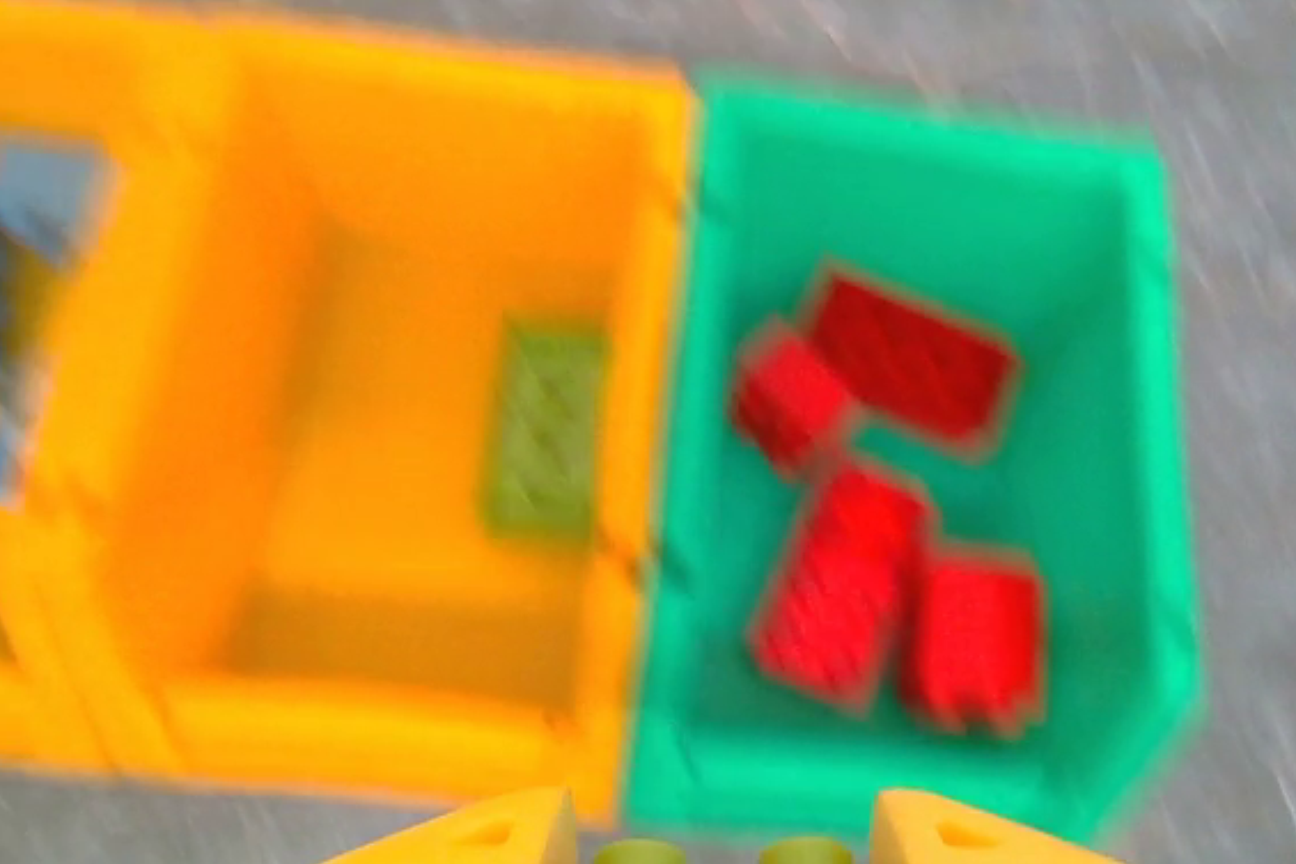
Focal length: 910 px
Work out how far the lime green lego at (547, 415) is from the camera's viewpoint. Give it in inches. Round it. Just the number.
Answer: 11
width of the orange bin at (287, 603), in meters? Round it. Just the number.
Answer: 0.13
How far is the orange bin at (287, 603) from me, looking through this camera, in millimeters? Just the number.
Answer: 256
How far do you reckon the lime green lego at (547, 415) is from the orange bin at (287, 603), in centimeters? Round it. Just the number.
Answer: 9
